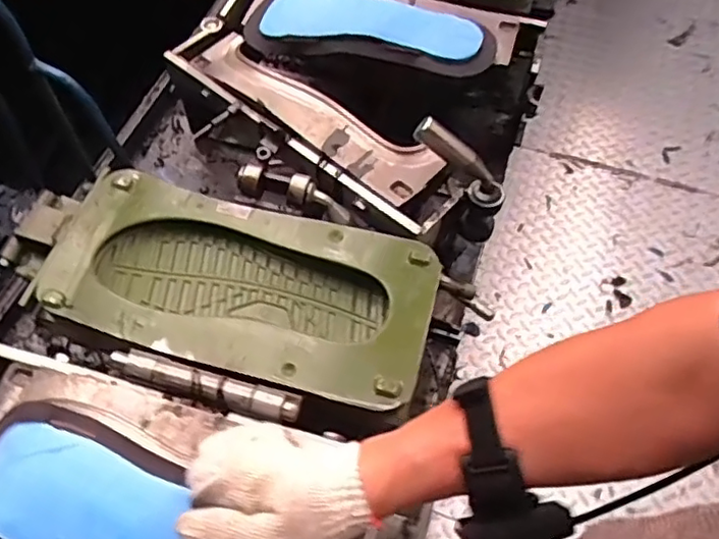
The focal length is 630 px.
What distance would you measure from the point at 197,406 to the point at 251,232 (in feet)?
0.59

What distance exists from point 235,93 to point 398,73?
0.19 meters

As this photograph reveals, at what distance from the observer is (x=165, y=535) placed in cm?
41.9

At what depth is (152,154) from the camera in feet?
2.81

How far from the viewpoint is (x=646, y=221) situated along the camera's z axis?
5.689 feet

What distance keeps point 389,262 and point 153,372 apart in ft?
0.75

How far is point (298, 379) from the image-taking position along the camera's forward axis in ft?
1.70

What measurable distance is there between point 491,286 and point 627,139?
0.69 m

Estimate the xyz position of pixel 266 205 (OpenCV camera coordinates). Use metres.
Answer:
(-0.094, -0.064, 0.617)

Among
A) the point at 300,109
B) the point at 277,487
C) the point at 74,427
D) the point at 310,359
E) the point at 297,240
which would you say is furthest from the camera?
the point at 300,109

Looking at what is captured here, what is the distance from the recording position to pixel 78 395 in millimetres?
489

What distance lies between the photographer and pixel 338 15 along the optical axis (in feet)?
2.38

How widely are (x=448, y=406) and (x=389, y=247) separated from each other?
210 mm

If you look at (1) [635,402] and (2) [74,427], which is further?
(2) [74,427]

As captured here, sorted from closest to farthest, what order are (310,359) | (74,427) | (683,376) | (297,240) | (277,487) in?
(683,376) → (277,487) → (74,427) → (310,359) → (297,240)

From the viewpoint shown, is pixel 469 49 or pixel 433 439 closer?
pixel 433 439

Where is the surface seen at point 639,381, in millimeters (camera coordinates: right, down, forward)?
(151, 61, 360)

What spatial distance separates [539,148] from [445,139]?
1.36 m

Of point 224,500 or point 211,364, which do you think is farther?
point 211,364

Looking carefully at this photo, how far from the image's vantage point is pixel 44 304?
0.53 metres

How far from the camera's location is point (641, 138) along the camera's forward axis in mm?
1910

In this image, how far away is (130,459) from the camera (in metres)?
0.45

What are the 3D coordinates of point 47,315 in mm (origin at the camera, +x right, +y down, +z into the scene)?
(-280, 41, 539)
